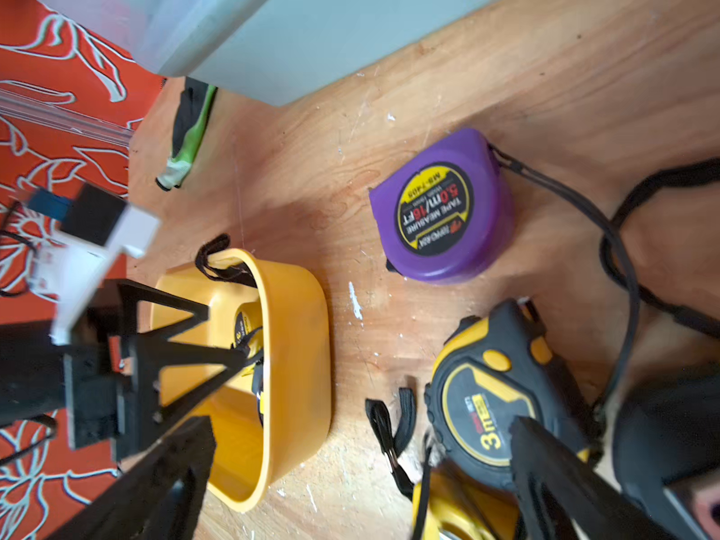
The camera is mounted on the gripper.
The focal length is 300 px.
Question: State the lateral offset of the black tape measure at (x=499, y=377) with respect to the gripper tips. No need to be exact.
Answer: With respect to the gripper tips, the lateral displacement of the black tape measure at (x=499, y=377) is 2 inches right.

Question: Teleop check — nudging the hand 0.5 inches forward, would it still be short of the black tape measure at (x=499, y=377)?
Answer: Yep.

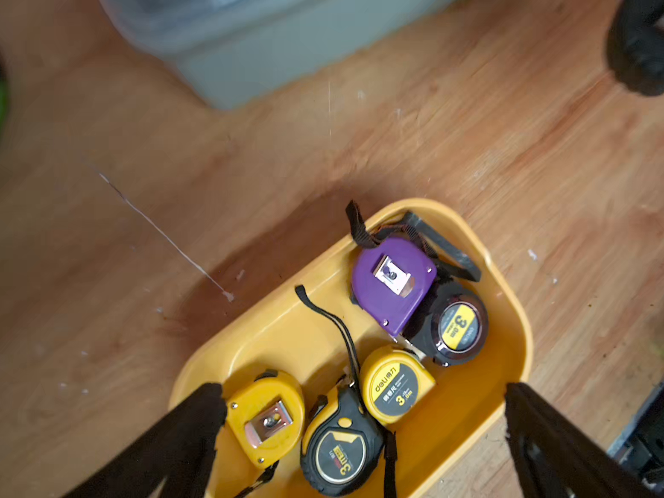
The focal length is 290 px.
Question: State the lateral offset of the round black tape measure at (x=447, y=328) with respect to the gripper tips. No need to be exact.
Answer: With respect to the gripper tips, the lateral displacement of the round black tape measure at (x=447, y=328) is 3 inches right.

Question: Teleop check — nudging the hand 9 inches forward, would it still be short of the round black tape measure at (x=447, y=328)?
Answer: Nope.

